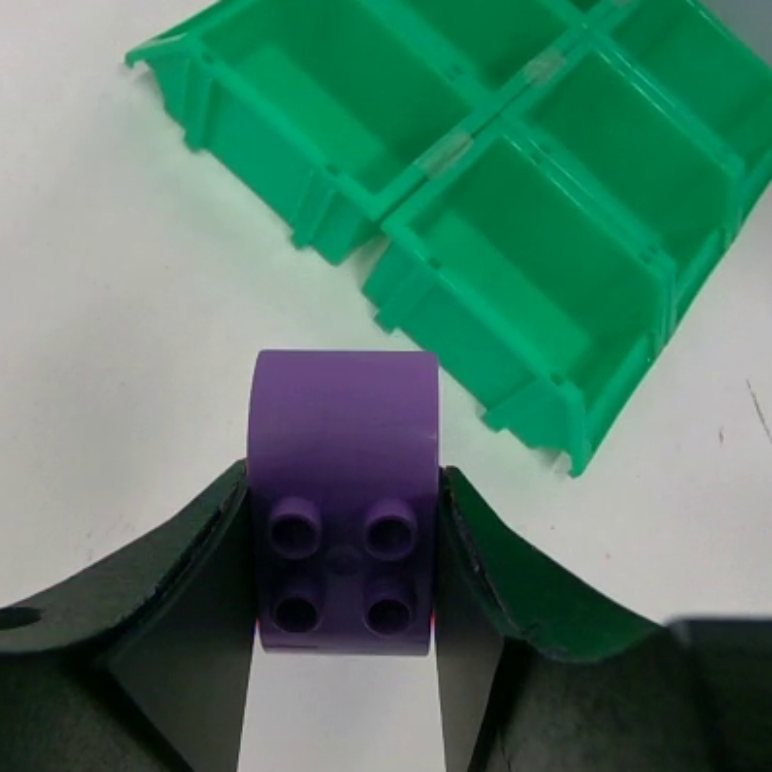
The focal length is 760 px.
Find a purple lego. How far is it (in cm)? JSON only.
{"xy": [344, 435], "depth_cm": 12.5}
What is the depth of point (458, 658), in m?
0.093
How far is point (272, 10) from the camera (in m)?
0.489
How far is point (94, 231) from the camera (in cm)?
42.4
